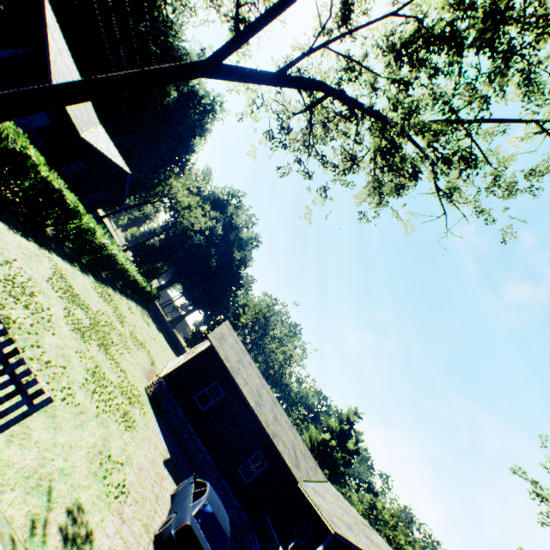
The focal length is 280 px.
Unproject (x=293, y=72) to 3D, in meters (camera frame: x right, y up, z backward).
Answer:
(1.01, 11.03, -14.99)

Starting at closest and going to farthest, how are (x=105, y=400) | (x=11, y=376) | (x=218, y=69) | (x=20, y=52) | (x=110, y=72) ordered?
(x=11, y=376), (x=218, y=69), (x=105, y=400), (x=20, y=52), (x=110, y=72)

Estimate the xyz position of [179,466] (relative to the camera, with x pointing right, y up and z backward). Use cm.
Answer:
(-476, -950, -1366)

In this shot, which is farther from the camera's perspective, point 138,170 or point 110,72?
point 138,170

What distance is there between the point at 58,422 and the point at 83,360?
3977mm

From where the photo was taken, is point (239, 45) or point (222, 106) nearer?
point (239, 45)

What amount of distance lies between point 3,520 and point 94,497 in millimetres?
2824

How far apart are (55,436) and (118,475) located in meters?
2.55

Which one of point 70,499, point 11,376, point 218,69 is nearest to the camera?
point 11,376

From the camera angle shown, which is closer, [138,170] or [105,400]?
[105,400]

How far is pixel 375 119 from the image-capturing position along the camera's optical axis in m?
11.4

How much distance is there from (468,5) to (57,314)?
17.5m

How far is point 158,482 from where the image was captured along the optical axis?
1026cm

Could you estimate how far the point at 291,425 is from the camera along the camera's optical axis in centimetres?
2225

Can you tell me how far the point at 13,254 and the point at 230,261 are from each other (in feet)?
195

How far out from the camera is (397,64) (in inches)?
444

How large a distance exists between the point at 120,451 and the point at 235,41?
1375cm

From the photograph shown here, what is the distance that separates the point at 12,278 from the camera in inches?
348

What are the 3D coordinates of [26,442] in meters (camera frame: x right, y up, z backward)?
(-4.97, -3.34, -5.49)

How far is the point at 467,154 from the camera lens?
37.5 ft

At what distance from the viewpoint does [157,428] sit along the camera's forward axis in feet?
45.8

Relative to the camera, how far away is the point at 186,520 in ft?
24.9

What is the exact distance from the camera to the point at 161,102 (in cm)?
4956
